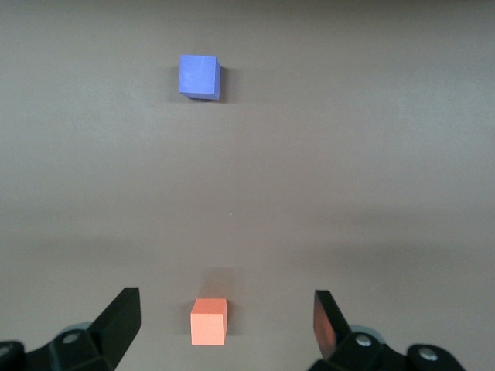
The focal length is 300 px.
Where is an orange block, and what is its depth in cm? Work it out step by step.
Position in the image: (209, 313)
Edge pixels: (190, 321), (227, 321)
Span in the image = 227 - 190 = 37 px
True span ≈ 6.7 cm
Depth = focal length × true span / span in the image = 300 × 6.7 / 37 = 54.3 cm
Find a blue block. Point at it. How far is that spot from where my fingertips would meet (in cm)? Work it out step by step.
Where the fingertips would meet: at (229, 295), depth ≈ 16.4 cm
Blue block: at (198, 69), depth ≈ 48.5 cm
Ahead = object depth - fingertip depth = 48.5 - 16.4 = 32.1 cm
Right of the fingertips ≈ -7.2 cm
Down from the fingertips ≈ -25.0 cm
Total distance = √(ahead² + right² + down²) = √(32.1² + (-7.2)² + (-25.0)²) = 41.3 cm
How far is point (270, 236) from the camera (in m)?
0.58
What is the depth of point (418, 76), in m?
0.53
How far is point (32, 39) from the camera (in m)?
0.54
